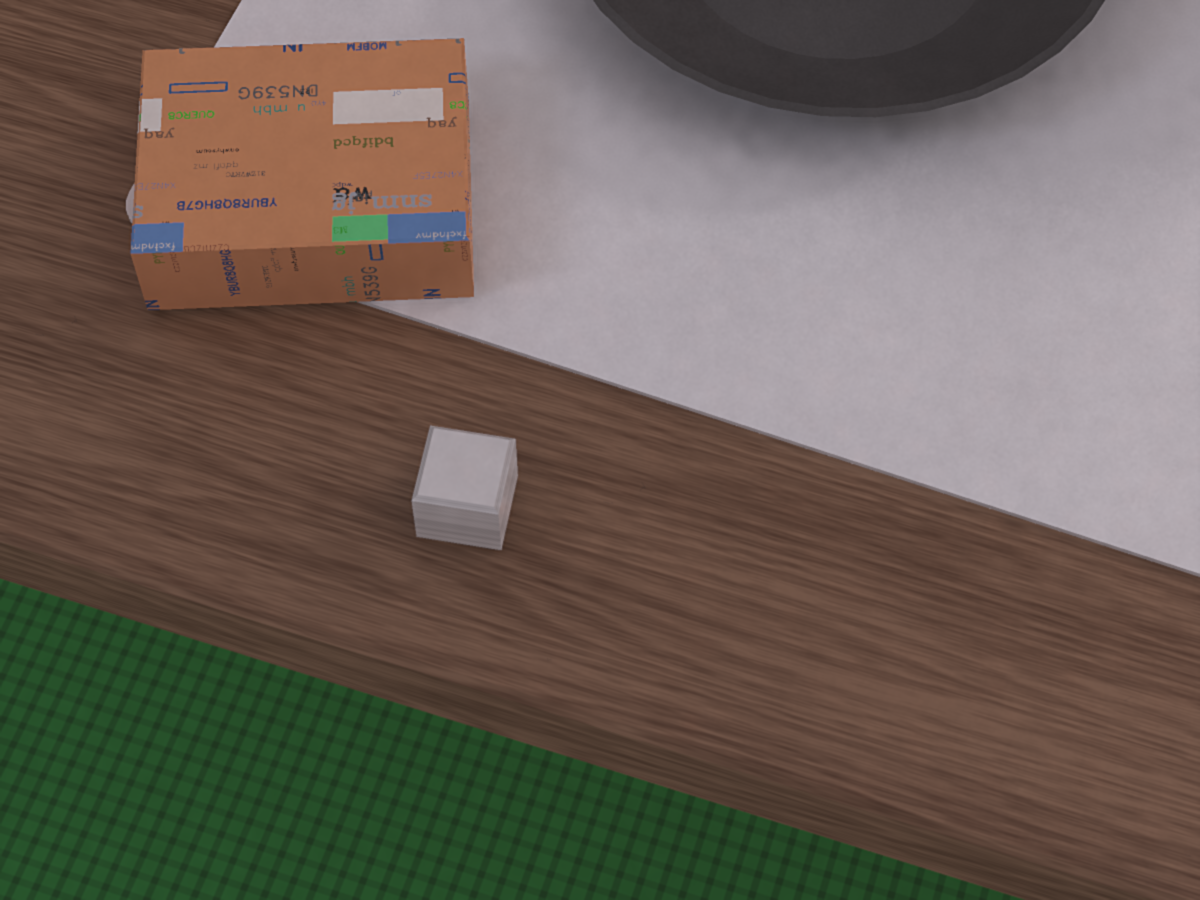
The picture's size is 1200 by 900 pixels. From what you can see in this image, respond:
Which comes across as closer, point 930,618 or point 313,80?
point 930,618

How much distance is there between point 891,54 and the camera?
2.152ft

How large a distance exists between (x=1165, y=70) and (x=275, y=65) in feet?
0.81

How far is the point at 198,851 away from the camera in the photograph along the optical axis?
1.41 meters

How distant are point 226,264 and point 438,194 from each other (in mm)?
57

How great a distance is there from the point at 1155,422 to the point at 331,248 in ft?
0.71

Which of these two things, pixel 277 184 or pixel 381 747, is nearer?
pixel 277 184

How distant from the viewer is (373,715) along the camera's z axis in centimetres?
145.5

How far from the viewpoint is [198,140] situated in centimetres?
61.2

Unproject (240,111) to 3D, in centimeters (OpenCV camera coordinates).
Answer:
(-9.4, -8.9, 61.6)

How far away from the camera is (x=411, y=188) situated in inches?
23.79

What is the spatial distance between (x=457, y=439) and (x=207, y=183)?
0.10 m

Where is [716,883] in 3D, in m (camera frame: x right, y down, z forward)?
(0.069, 0.258, 1.402)

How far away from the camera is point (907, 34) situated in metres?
0.66

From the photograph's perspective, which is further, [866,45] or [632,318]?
[866,45]

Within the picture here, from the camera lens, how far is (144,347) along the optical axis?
61.5 cm

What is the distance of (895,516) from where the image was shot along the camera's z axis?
591 mm
